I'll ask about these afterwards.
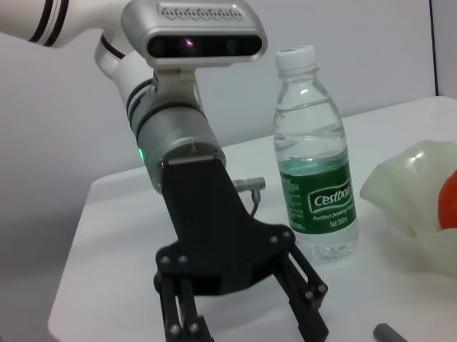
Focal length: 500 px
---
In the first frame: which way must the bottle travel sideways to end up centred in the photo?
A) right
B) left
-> B)
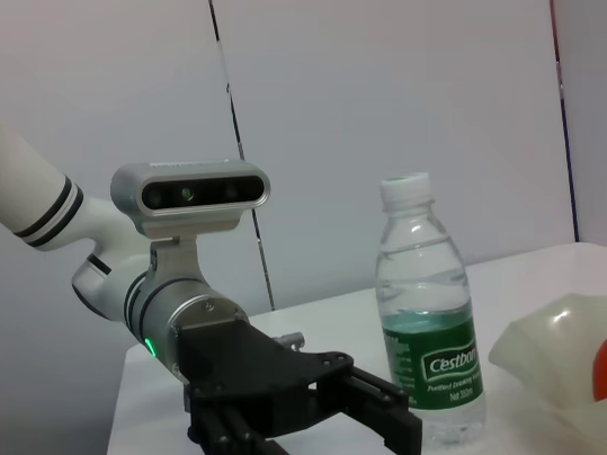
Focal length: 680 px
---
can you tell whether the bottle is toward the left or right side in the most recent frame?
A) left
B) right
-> B)
